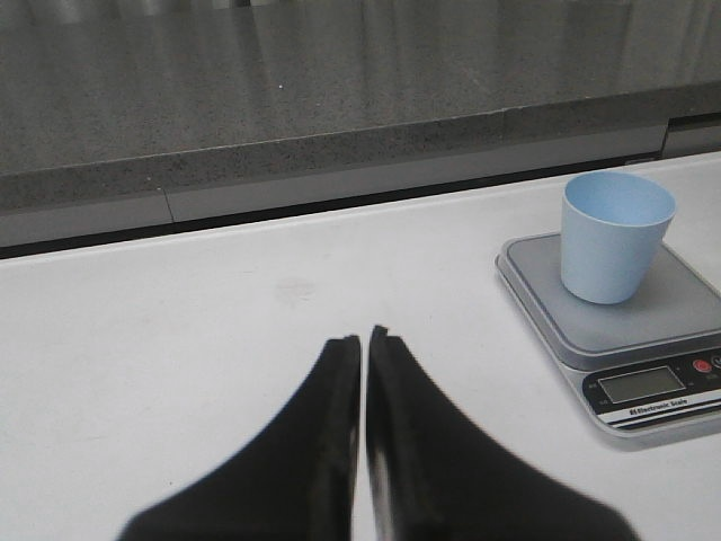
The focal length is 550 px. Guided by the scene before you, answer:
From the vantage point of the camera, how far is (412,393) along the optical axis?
0.088m

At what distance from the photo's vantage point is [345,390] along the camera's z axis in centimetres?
9.3

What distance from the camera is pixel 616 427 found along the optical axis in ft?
1.189

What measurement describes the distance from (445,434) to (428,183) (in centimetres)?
58.3

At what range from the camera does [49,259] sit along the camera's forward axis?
0.578 metres

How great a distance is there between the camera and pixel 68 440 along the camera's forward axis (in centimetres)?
39.9

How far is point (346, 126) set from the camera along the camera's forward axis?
0.583 m

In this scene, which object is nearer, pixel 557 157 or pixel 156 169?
pixel 156 169

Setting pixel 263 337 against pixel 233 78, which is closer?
pixel 263 337

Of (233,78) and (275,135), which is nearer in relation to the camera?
(275,135)

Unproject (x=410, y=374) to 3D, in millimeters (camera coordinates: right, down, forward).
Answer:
(9, 22, 96)

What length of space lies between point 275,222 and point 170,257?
0.116m

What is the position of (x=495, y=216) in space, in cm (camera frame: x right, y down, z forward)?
(14.6, -3.1, 60.3)

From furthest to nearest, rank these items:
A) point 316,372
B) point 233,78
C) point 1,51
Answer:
point 1,51 > point 233,78 > point 316,372

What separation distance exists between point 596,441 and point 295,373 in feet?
0.728

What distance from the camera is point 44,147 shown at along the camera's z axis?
0.583m

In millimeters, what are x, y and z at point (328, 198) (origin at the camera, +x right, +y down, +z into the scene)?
(-38, -53, 630)

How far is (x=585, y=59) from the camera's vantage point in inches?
28.10

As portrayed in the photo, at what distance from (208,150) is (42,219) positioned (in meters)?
0.190

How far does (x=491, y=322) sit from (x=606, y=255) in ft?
0.383

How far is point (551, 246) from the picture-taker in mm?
492

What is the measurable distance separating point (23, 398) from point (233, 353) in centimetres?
16.2

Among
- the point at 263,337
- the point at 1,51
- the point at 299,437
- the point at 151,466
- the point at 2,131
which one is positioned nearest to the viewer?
the point at 299,437
